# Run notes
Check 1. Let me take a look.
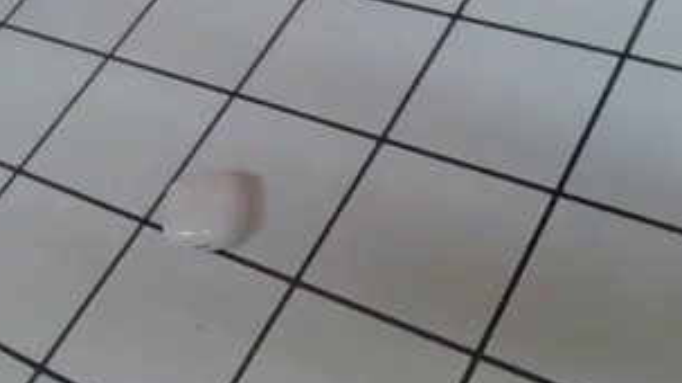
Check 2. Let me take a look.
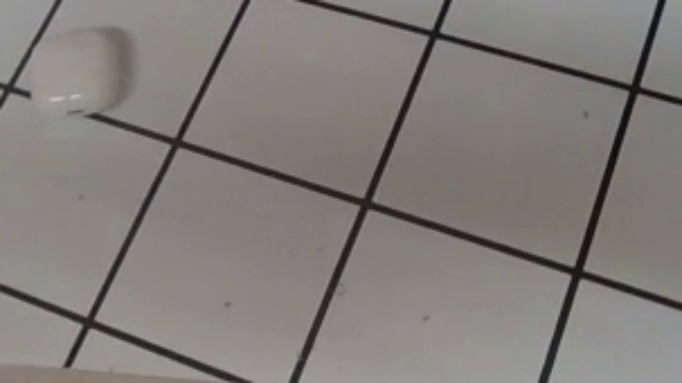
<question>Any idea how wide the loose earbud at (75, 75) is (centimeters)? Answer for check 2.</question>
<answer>It measures about 5.4 centimetres.</answer>
